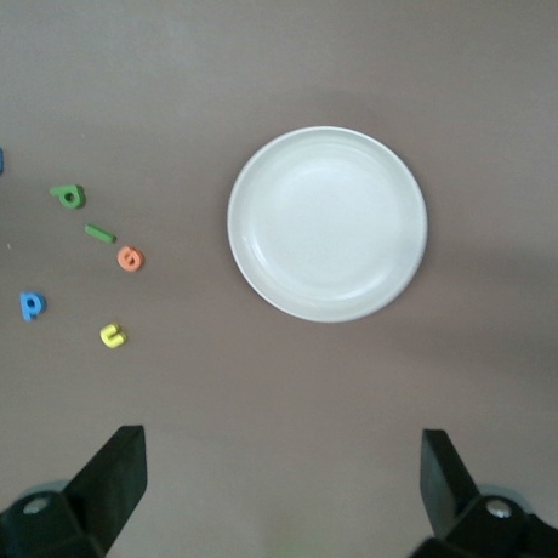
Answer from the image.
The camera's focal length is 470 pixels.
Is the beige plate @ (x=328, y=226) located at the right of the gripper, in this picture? yes
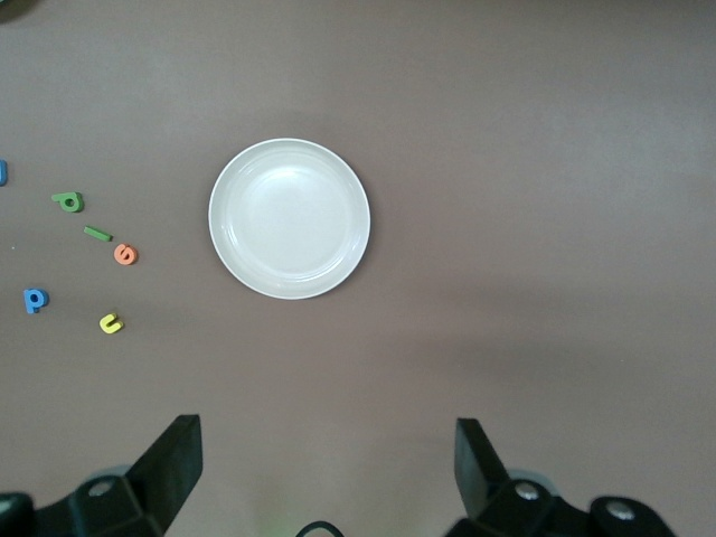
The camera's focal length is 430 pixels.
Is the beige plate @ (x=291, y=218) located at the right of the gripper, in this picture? no
